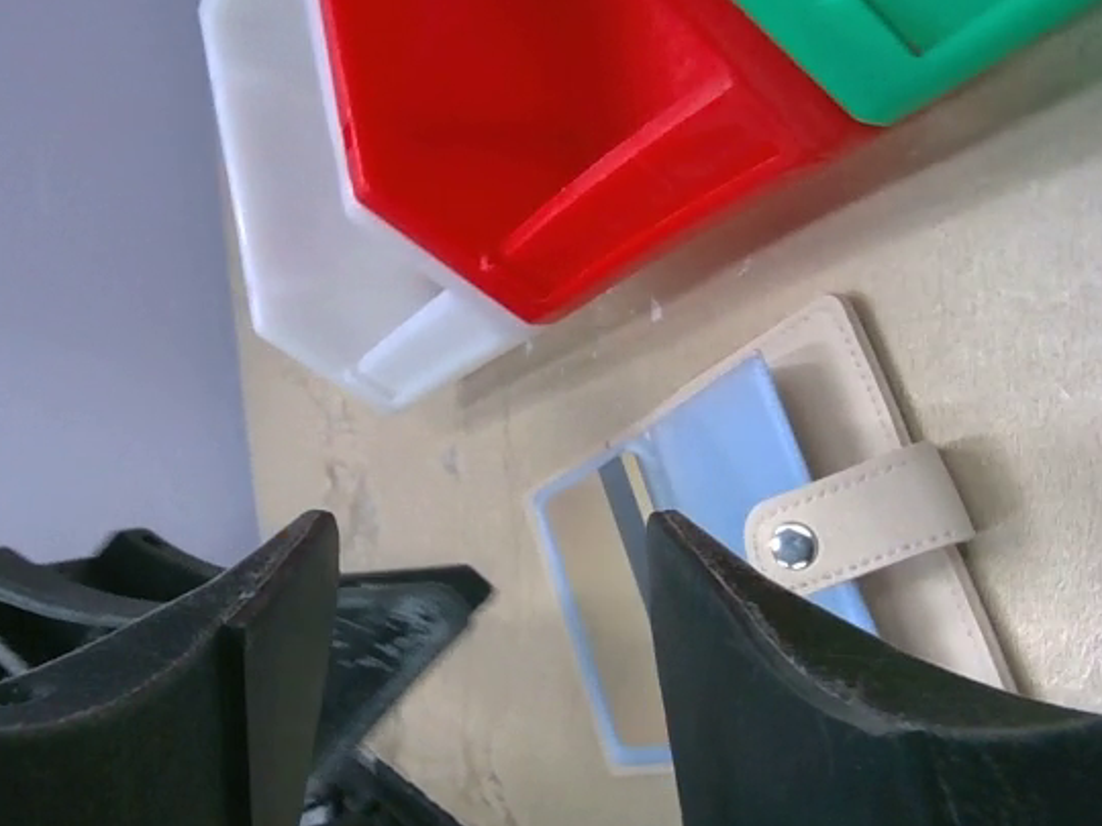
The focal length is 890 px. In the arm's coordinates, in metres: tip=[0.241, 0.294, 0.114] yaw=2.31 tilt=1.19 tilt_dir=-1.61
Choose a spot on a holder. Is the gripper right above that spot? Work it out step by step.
Holder: at (823, 527)
Going straight down, the gripper lands at: (818, 477)
Gap right in the image ~ 0.003 m
Gap up in the image ~ -0.010 m
Image right, in the arm's axes = (cos(yaw), sin(yaw)) = (cos(2.31), sin(2.31)) = (-0.674, 0.739)
Image up, in the arm's axes = (-sin(yaw), cos(yaw)) = (-0.739, -0.674)
Move = gap right * image right + gap up * image up = 0.003 * (-0.674, 0.739) + (-0.010) * (-0.739, -0.674) = (0.005, 0.009) m
Goal = tip + move = (0.241, 0.294) + (0.005, 0.009) = (0.246, 0.303) m
Distance to move = sqrt(0.005**2 + 0.009**2) = 0.010 m
Lined up (within 0.02 m)? 0.010 < 0.02, so yes
